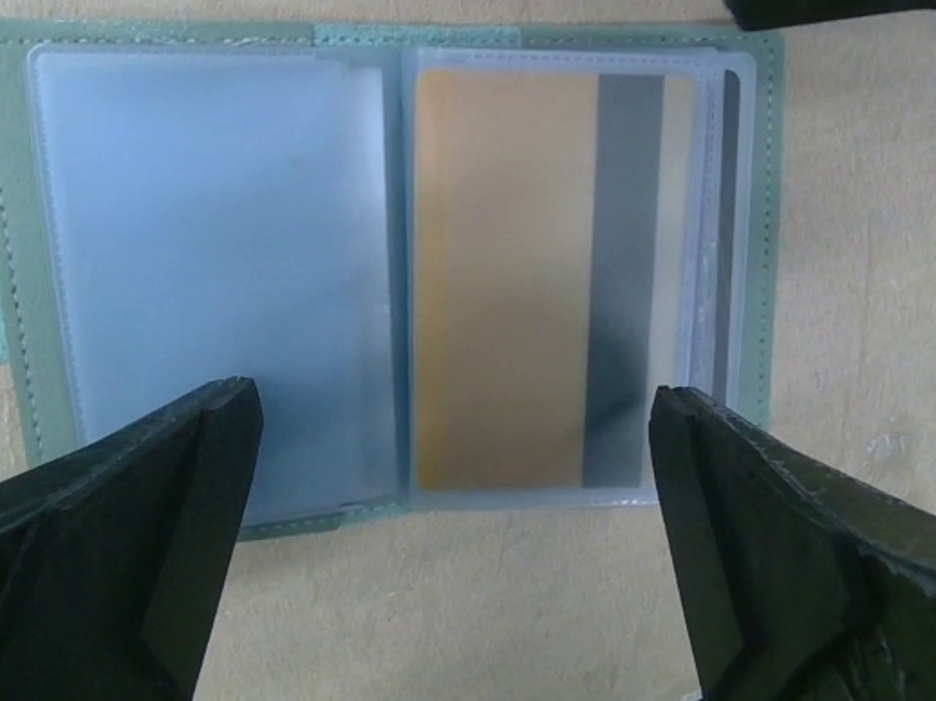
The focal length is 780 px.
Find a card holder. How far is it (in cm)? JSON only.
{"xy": [427, 223], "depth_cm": 15.1}
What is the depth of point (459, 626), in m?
0.187
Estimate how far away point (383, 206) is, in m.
0.151
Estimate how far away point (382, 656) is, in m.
0.184
